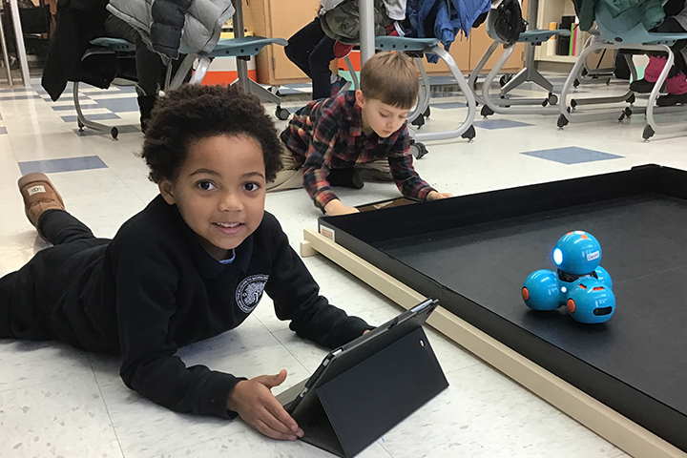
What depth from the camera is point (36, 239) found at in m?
1.41

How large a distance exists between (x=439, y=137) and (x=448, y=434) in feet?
6.47

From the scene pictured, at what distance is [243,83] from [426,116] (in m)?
1.00

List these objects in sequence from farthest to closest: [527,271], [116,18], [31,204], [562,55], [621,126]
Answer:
[562,55] → [621,126] → [116,18] → [31,204] → [527,271]

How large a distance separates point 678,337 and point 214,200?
0.68 metres

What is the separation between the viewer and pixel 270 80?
4.88 meters

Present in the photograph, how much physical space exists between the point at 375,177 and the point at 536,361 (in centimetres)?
123

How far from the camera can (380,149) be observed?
1643 mm

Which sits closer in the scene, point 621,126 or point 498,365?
point 498,365

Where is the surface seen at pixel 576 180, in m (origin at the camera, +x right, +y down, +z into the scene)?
(0.59, -0.12, 1.53)

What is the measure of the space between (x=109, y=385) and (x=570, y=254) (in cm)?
69

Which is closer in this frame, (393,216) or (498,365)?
(498,365)

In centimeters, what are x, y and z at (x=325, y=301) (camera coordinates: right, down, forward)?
(-3, 11, 94)

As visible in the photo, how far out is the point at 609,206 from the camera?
1.54 meters

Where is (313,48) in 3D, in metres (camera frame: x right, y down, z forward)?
(-0.16, -0.95, 3.17)

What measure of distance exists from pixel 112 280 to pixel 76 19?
2139 mm

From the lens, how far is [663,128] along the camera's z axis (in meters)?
2.64

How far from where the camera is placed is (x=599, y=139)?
2.64 meters

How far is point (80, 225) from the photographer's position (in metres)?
1.21

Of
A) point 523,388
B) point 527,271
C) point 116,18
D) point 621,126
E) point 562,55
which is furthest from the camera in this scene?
point 562,55

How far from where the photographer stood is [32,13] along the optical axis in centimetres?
566

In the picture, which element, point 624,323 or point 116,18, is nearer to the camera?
point 624,323

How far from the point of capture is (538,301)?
0.92 meters
